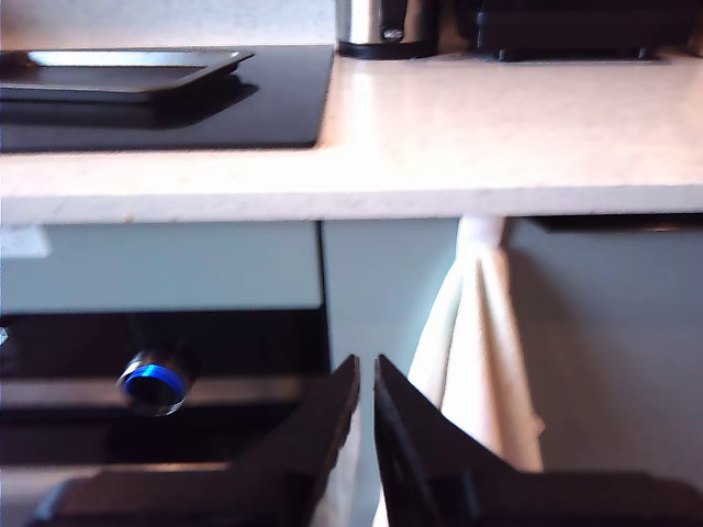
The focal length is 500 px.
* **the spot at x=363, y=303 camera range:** 14.6 inches.
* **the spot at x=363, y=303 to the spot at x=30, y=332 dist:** 10.2 inches.
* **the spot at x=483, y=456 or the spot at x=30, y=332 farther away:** The spot at x=30, y=332.
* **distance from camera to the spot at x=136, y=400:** 15.7 inches.
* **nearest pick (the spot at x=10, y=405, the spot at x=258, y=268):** The spot at x=258, y=268.
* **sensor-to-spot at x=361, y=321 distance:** 15.0 inches.
